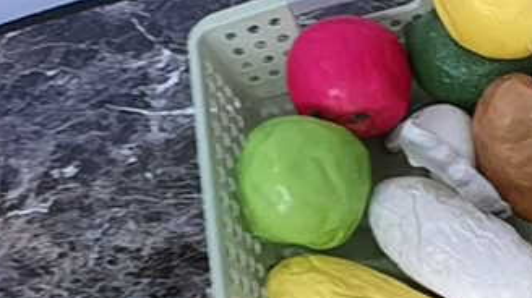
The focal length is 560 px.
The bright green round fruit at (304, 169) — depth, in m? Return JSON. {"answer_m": 0.282}
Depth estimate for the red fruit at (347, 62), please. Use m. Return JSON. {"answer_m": 0.298}
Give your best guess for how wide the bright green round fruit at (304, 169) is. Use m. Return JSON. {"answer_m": 0.072}
